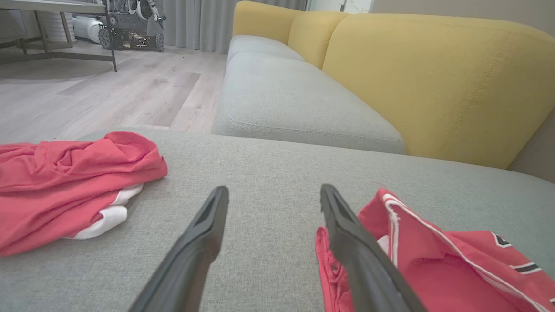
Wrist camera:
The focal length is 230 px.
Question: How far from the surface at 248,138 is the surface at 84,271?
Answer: Around 32.0 centimetres.

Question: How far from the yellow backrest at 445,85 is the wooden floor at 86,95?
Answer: Around 178.9 centimetres.

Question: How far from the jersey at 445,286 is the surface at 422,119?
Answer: Around 64.4 centimetres.

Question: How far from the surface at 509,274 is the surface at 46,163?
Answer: Around 42.4 centimetres.

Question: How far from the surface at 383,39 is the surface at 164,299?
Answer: Around 112.7 centimetres.

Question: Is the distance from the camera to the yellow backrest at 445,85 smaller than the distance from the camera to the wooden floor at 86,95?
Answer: yes

